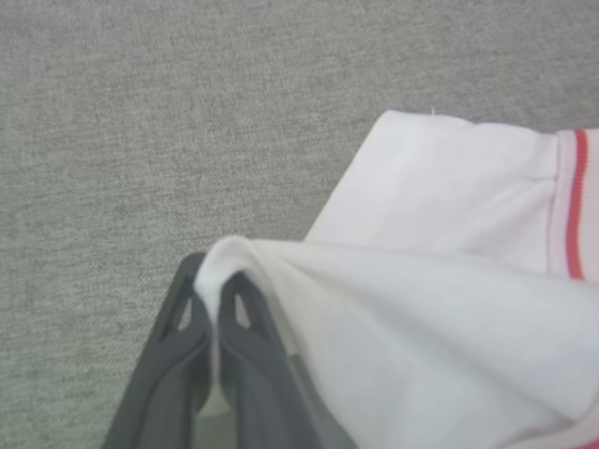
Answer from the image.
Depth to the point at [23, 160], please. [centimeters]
13.8 centimeters
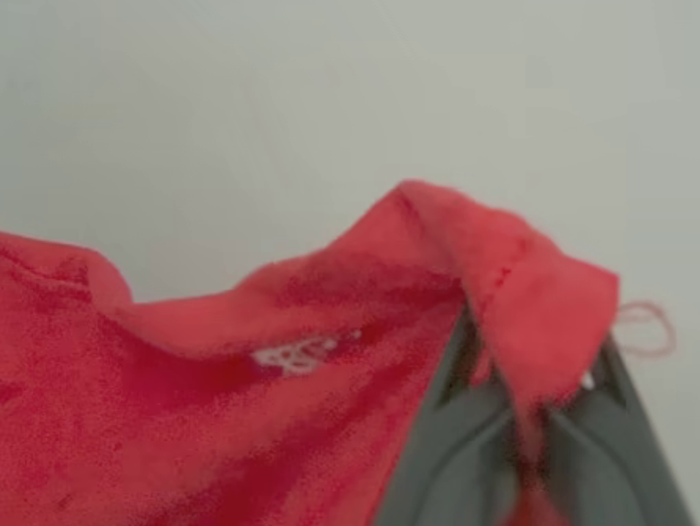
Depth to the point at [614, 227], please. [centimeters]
35.7 centimeters
